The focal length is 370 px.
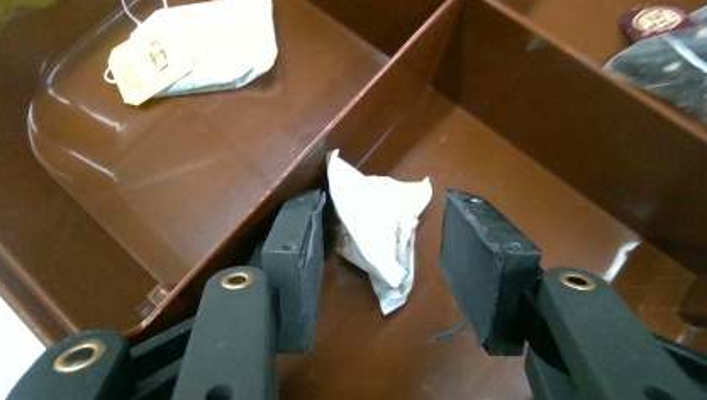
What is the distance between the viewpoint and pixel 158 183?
0.443 ft

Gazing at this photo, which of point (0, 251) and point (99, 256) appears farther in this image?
point (99, 256)

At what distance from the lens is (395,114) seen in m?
0.132

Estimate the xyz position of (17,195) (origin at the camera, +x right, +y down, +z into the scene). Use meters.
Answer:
(-0.097, -0.001, 0.105)

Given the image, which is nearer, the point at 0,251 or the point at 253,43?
the point at 0,251

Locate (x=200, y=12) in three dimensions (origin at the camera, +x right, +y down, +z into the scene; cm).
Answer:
(-6.1, -7.5, 14.6)

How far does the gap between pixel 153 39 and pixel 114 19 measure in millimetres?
26

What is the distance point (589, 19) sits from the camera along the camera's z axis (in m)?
0.153

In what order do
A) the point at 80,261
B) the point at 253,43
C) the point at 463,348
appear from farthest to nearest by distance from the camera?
1. the point at 253,43
2. the point at 463,348
3. the point at 80,261

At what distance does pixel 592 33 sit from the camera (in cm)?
15.1

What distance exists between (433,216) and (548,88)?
5.4 cm

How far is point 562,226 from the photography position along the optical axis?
13.2 centimetres

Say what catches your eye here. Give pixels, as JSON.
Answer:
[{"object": "crumpled white wrapper", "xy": [377, 226]}]

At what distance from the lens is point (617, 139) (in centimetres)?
10.6

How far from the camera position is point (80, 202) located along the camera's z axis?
0.133 meters

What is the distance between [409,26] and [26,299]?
12.8 centimetres

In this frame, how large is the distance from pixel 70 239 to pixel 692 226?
18.5 cm

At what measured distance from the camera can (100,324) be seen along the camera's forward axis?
0.076m
